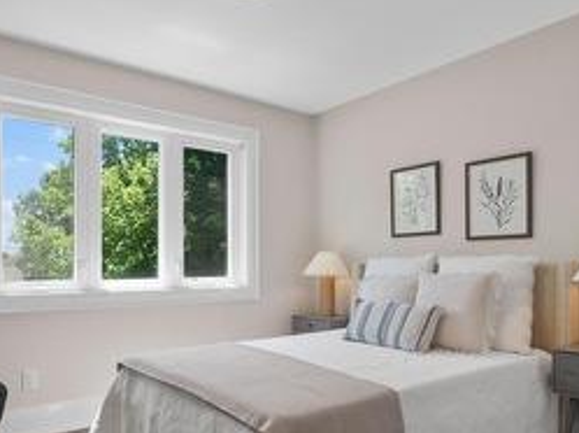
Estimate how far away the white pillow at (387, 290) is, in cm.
318.8
